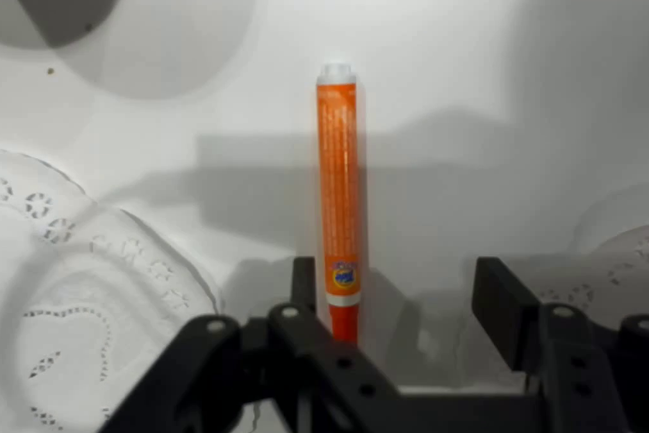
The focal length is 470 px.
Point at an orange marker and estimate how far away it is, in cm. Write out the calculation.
Location: (337, 79)
Edge pixels: (321, 204), (358, 203)
Size in pixels = sqrt((358 - 321)^2 + (204 - 203)^2) = 37 px
Physical size: about 1.6 cm
Depth = focal length * physical size / size in pixels = 470 * 1.6 / 37 = 20.3 cm
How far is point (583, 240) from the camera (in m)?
0.217
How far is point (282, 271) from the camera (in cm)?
23.2
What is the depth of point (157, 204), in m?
0.225
